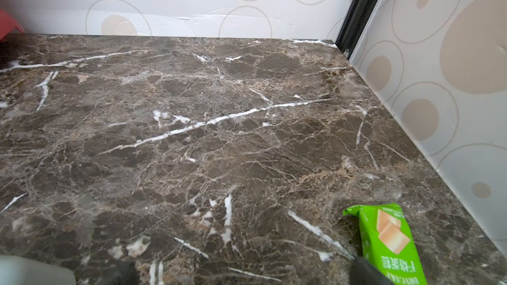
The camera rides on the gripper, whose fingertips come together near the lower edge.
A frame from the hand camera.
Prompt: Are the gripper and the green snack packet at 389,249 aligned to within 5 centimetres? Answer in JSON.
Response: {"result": false}

